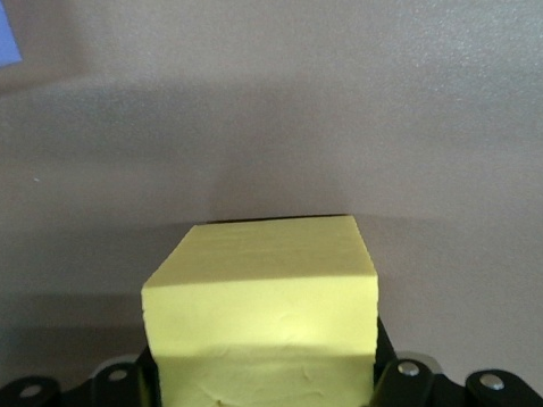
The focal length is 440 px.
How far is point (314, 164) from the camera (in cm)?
17.1
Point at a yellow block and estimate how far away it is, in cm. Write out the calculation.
Location: (261, 306)
Edge pixels: (145, 326), (375, 326)
Apparent size = 375 - 145 = 230 px
True size ~ 6.1 cm
Distance = focal length * true size / apparent size = 440 * 6.1 / 230 = 11.7 cm
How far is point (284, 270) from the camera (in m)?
0.12
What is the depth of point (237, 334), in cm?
11.5
